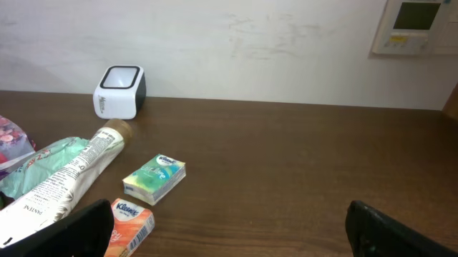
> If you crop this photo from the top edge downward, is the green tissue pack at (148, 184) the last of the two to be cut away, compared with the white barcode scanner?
Yes.
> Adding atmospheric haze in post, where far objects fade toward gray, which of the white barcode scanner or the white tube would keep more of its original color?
The white tube.
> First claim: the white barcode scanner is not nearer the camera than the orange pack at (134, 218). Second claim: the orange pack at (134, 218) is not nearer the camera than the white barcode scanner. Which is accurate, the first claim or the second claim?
The first claim.
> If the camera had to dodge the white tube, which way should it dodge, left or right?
Right.
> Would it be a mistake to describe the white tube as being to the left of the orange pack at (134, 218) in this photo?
No.
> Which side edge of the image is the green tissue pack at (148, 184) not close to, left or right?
Right.
